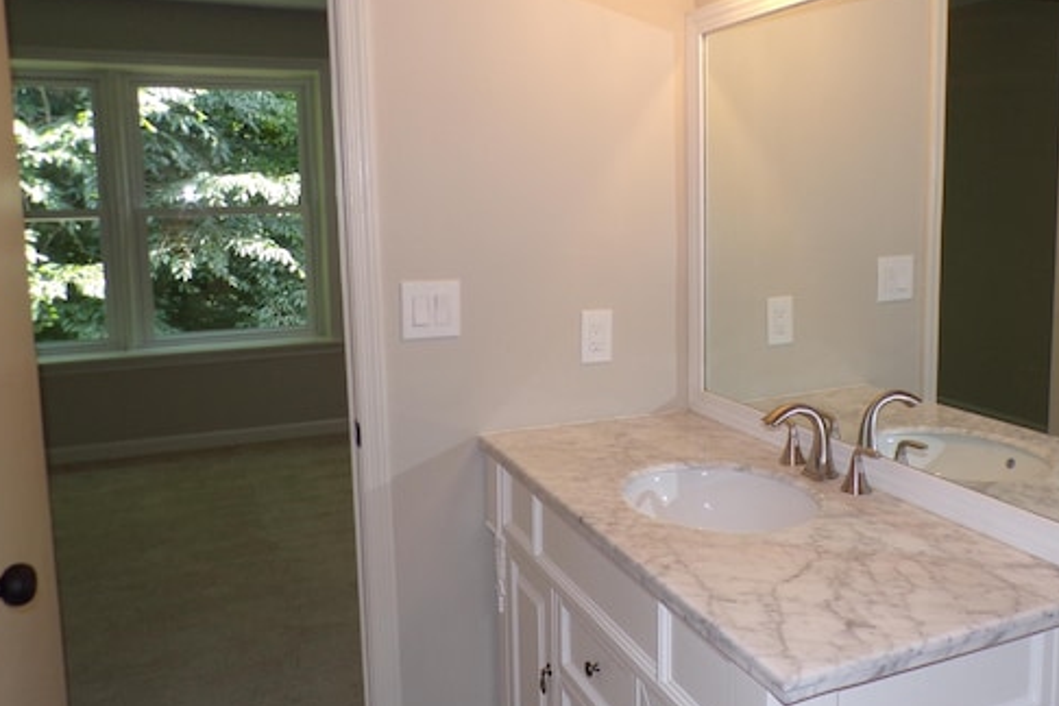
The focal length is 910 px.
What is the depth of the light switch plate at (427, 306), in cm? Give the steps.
Edge pixels: (400, 308), (461, 308)
Real size ~ 13.2 cm
Size in pixels = 461 - 400 = 61 px
Depth = focal length * real size / size in pixels = 910 * 13.2 / 61 = 196.9 cm
